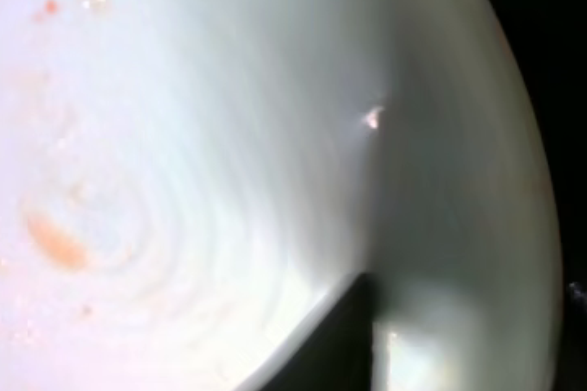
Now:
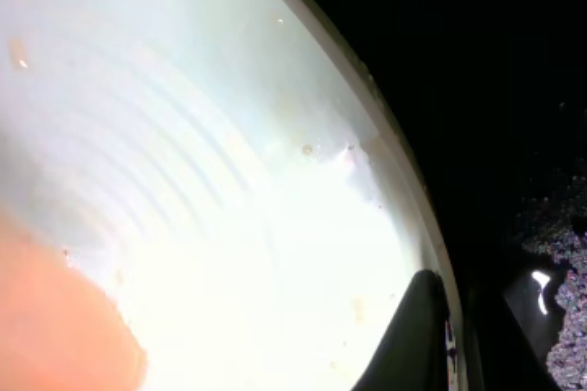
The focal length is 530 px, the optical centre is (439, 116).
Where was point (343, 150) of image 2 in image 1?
out of view
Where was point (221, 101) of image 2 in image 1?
out of view
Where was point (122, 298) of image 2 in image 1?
out of view
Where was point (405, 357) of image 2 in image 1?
on the gripper
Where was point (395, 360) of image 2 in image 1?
on the gripper
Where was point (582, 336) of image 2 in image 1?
out of view
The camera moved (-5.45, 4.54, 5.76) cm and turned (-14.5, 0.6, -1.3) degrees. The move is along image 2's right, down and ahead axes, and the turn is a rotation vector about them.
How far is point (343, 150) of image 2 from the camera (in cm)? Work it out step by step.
Match in image 1: out of view, so can't triangulate
Depth by eye: about 9.5 cm
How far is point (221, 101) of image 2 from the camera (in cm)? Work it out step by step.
Match in image 1: out of view, so can't triangulate
Depth by eye: about 9.7 cm
